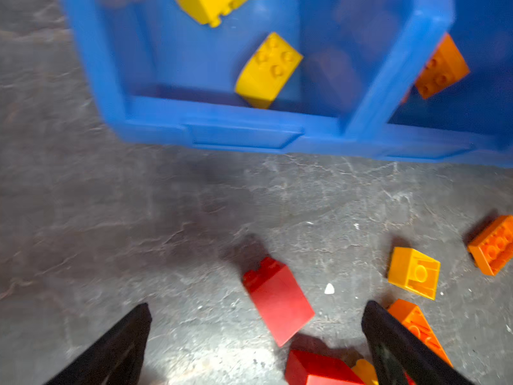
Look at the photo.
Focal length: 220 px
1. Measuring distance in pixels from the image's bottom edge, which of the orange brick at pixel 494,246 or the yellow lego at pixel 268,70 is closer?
the orange brick
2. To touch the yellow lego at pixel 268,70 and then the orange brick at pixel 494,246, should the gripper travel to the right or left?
right
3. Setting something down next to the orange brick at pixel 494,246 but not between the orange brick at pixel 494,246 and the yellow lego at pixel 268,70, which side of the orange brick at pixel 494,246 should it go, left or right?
right
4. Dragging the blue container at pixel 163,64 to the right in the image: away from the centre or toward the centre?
toward the centre
